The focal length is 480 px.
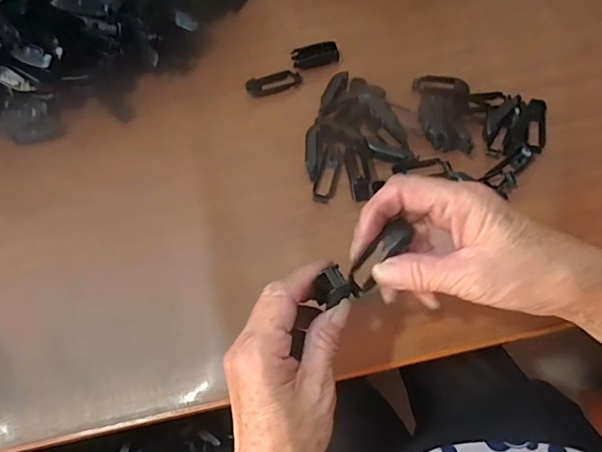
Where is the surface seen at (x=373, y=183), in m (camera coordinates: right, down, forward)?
(0.066, -0.038, 0.434)

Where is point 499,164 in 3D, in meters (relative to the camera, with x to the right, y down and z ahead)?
(0.189, -0.058, 0.454)

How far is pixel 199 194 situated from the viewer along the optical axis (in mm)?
452

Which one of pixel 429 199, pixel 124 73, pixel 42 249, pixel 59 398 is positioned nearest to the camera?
pixel 429 199

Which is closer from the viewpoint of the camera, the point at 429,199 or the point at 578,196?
the point at 429,199

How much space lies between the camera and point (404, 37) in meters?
0.515

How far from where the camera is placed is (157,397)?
38.5cm

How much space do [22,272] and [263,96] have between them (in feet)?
0.934

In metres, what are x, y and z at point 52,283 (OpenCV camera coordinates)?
(-0.221, 0.051, 0.426)

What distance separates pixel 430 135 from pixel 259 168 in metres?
0.167

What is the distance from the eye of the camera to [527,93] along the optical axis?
1.544 feet

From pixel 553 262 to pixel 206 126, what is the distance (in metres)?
0.351

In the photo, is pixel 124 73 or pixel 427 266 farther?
pixel 124 73

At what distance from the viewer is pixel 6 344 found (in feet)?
1.336

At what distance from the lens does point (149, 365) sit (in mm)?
398

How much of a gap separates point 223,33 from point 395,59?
0.190 metres

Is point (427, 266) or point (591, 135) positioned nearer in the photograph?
point (427, 266)

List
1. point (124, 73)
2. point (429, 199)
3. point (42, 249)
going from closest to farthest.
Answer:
point (429, 199), point (42, 249), point (124, 73)

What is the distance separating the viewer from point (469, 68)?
1.609 ft

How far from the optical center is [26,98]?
470mm

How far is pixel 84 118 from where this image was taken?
0.494 metres

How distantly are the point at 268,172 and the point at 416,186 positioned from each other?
0.710 feet

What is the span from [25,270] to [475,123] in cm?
44.0
